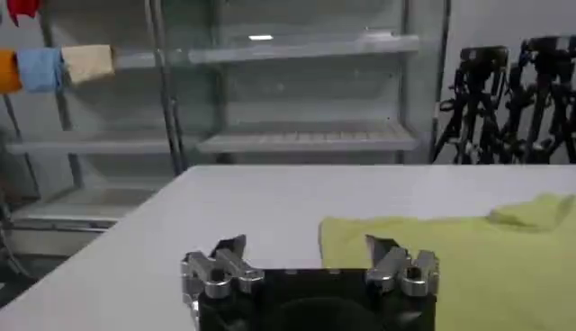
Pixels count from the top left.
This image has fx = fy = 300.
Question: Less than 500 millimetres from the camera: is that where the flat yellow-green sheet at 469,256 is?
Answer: yes

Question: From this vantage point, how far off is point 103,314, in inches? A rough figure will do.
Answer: roughly 13 inches

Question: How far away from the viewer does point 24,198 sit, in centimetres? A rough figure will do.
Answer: roughly 212 centimetres

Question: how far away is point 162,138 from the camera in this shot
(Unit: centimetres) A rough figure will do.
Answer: roughly 134 centimetres

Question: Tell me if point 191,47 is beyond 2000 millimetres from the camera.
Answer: no

